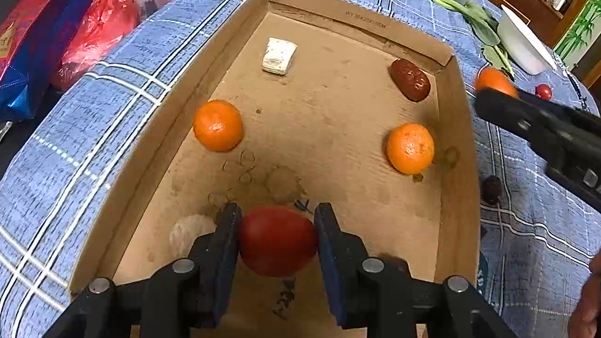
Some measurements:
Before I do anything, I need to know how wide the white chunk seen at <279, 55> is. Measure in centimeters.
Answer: roughly 2.1 centimeters
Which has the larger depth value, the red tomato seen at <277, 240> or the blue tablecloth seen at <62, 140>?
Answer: Probably the blue tablecloth.
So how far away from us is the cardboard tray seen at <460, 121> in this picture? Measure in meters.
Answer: Approximately 0.205 meters.
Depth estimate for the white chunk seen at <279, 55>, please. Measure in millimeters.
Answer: About 206 millimeters from the camera.
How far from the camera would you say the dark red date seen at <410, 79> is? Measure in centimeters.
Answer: Close to 22.8 centimeters.
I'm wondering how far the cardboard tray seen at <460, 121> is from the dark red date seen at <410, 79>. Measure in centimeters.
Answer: 5.8 centimeters
